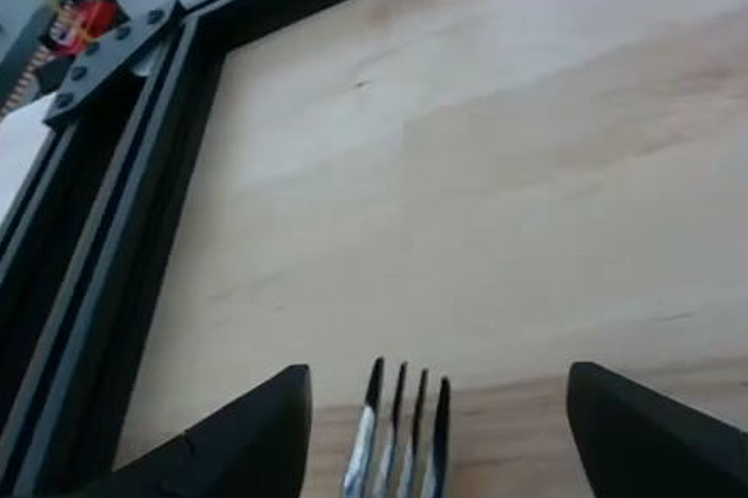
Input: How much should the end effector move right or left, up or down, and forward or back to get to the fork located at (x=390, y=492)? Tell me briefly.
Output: Approximately 0.010 metres left, 0.020 metres down and 0.005 metres back.
